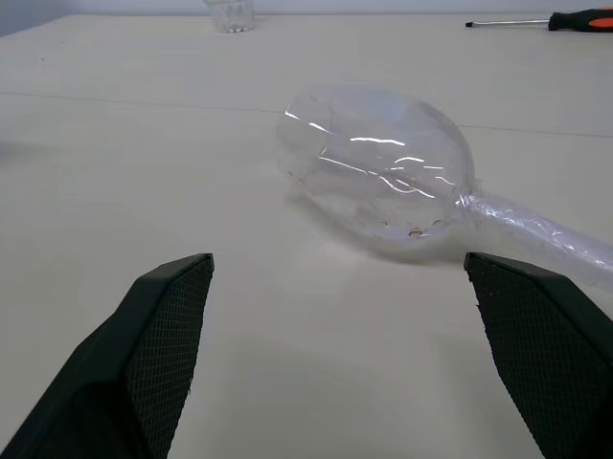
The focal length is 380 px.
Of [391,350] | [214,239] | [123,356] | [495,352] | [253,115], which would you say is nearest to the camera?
[123,356]

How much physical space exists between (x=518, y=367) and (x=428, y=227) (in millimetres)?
97

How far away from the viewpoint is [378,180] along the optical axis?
0.181 meters

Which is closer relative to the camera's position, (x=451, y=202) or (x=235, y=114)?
(x=451, y=202)

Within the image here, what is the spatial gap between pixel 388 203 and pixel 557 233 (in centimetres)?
7.1

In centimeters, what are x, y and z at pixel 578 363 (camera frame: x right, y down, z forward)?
(4.6, 2.2, 6.1)

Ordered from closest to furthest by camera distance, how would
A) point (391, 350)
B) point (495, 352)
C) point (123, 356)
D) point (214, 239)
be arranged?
point (123, 356)
point (495, 352)
point (391, 350)
point (214, 239)

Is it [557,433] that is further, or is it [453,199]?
[453,199]

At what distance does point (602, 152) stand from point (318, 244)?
0.203 metres

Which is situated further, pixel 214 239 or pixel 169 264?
pixel 214 239

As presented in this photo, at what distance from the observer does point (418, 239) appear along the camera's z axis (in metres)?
0.175

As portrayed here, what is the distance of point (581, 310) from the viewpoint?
0.065 meters

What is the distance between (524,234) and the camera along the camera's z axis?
0.517 feet

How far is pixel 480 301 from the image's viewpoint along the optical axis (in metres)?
0.095

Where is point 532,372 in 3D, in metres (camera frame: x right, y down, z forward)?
(0.046, 0.028, 0.073)

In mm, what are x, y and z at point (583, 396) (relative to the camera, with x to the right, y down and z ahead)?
(46, 27, 60)

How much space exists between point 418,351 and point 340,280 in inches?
2.00

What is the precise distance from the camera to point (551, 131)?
0.888 feet

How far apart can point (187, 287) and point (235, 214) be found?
14.4 centimetres

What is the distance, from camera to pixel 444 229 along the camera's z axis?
0.168m

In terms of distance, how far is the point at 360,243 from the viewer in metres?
0.194

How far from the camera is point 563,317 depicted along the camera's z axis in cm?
6.4

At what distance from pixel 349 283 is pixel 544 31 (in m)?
0.480
